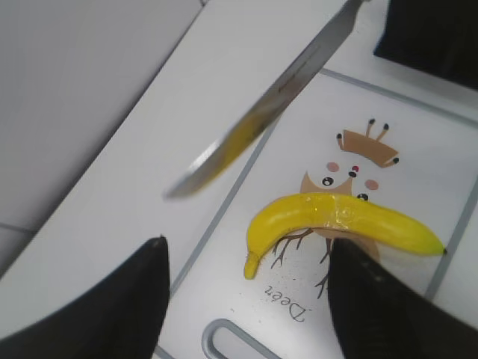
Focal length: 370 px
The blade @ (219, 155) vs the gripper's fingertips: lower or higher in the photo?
Higher
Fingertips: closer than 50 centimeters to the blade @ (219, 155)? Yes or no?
Yes
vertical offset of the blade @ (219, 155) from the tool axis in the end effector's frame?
Down 7 centimeters
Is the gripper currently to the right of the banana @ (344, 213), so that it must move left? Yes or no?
No
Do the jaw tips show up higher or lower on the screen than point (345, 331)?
Higher
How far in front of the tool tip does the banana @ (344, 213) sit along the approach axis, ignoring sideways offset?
21 centimeters
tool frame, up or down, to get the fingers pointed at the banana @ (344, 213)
Down
